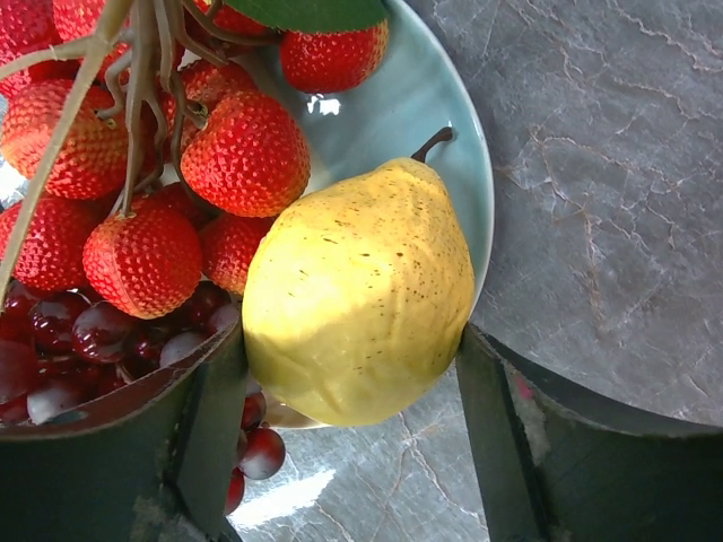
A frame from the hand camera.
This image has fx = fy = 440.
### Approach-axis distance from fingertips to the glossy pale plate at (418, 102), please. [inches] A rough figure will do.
I'd say 3 inches.

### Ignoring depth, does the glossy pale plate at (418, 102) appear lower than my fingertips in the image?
No.

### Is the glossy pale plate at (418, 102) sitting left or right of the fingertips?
Right, judging by the image.

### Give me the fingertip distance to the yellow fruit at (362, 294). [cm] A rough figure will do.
I estimate 4 centimeters.

